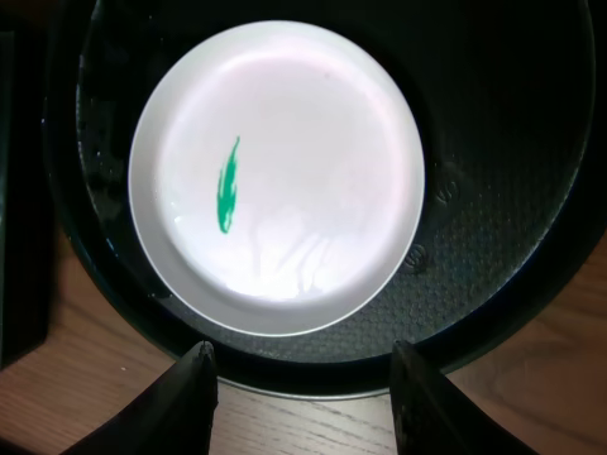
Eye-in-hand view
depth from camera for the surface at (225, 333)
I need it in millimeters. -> 276 mm
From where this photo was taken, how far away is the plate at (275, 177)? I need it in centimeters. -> 25.8 cm
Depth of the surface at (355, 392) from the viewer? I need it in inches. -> 9.4 in
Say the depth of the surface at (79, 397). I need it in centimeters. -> 32.6 cm
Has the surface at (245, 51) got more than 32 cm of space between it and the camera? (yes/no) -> No
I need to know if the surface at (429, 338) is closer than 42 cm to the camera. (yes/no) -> Yes
